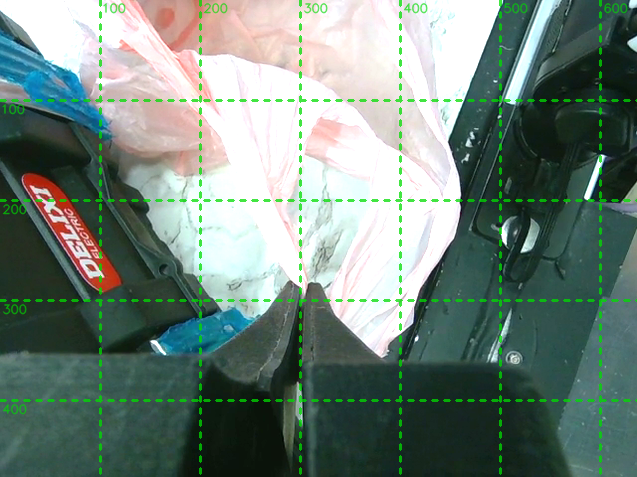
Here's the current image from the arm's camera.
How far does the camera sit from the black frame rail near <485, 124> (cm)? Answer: 33.8
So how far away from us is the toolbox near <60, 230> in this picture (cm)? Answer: 19.4
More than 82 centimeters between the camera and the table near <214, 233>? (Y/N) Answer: N.
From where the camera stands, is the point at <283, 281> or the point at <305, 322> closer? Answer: point at <305, 322>
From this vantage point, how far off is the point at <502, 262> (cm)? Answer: 30.9
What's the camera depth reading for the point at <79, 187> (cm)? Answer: 22.5
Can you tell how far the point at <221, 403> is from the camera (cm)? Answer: 4.2
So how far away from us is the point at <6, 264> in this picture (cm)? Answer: 16.1
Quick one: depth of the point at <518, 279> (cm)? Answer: 29.8
